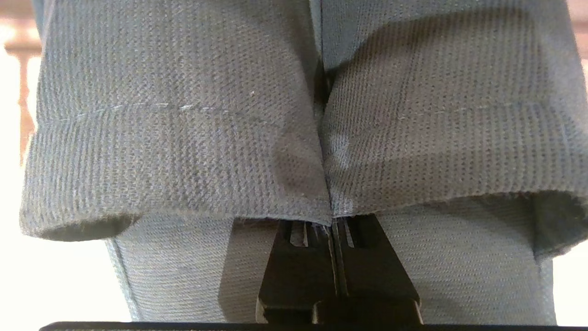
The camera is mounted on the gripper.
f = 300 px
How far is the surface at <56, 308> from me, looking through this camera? Estimated at 30.5 cm.
